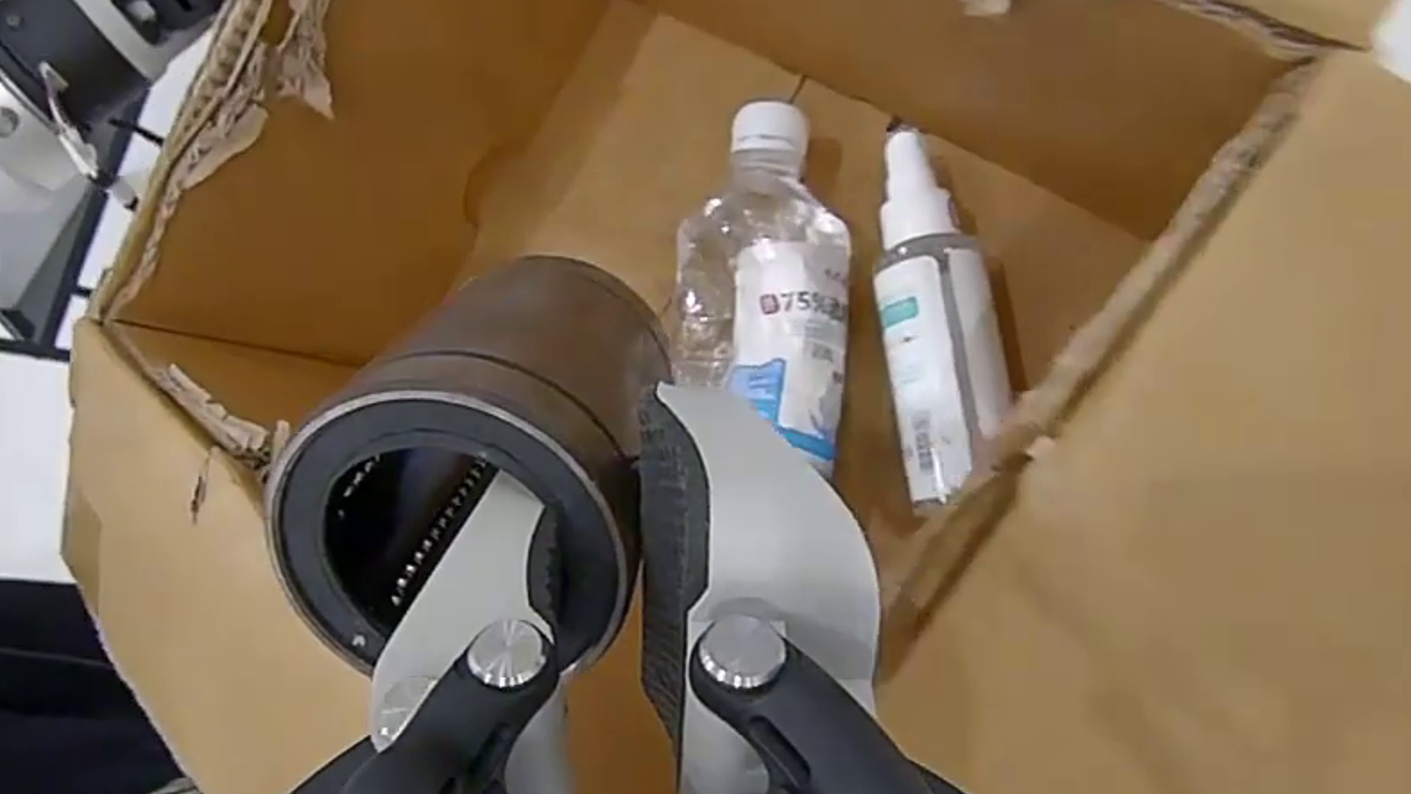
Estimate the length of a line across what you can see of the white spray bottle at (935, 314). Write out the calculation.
True size ~ 3.9 cm
Edge pixels: (879, 324), (992, 304)
Size in the image = sqrt((992 - 879)**2 + (324 - 304)**2) = 115 px
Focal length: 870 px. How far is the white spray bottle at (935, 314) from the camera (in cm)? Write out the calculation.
Distance from the camera = focal length * true size / size in the image = 870 * 3.9 / 115 = 29.5 cm
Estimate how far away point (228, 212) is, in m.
0.325
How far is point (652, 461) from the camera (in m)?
0.119
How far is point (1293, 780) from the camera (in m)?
0.154
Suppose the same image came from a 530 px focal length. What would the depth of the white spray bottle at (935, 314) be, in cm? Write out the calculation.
Distance from the camera = focal length * true size / size in the image = 530 * 3.9 / 115 = 18.0 cm
